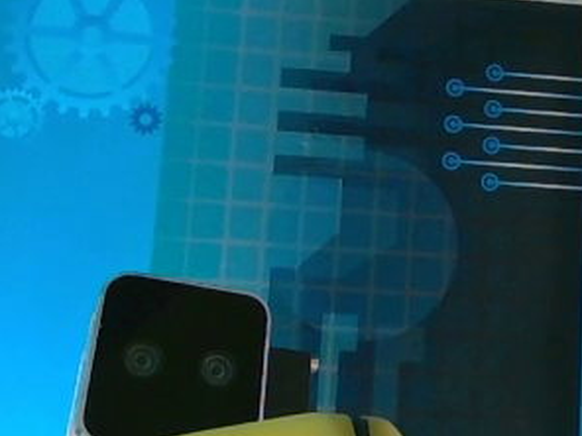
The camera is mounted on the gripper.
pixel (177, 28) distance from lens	76.7 cm
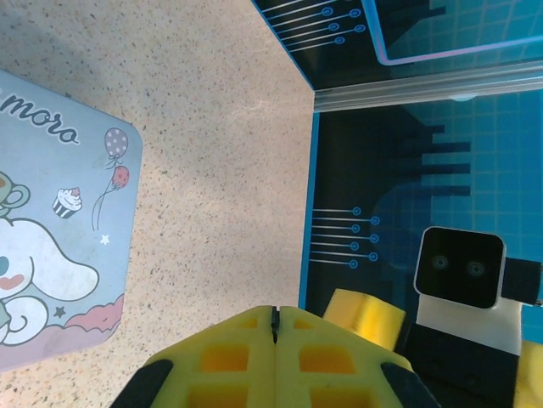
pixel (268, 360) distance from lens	6.3 cm
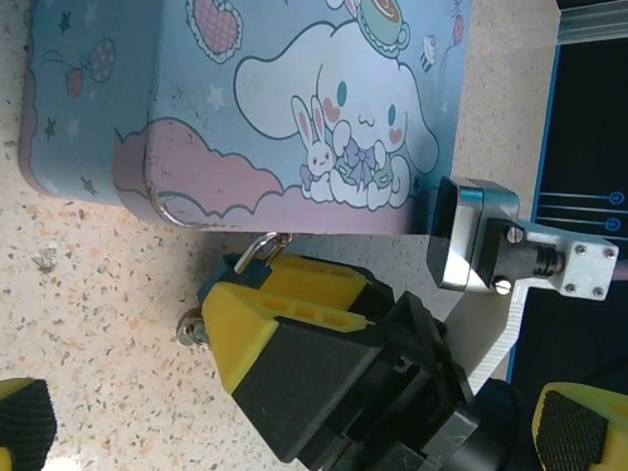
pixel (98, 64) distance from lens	12.0 cm
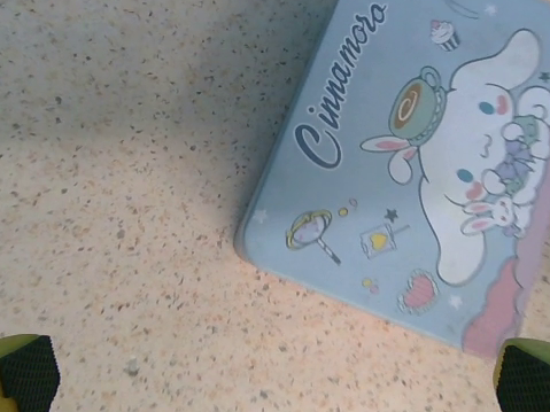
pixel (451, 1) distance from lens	21.0 cm
